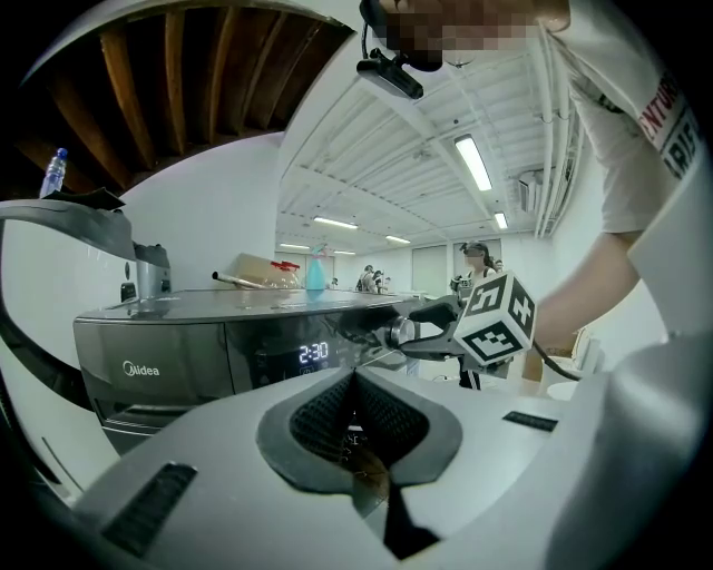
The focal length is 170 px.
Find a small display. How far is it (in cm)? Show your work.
Location: (315, 353)
Edge pixels: (298, 356), (328, 350)
Apparent size = sqrt((328 - 298)^2 + (356 - 350)^2) = 31 px
True size ≈ 3.9 cm
Depth = focal length * true size / apparent size = 170 * 3.9 / 31 = 21.4 cm
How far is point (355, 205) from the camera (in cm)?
361.5
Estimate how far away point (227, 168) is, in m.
1.15
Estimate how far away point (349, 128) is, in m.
1.50
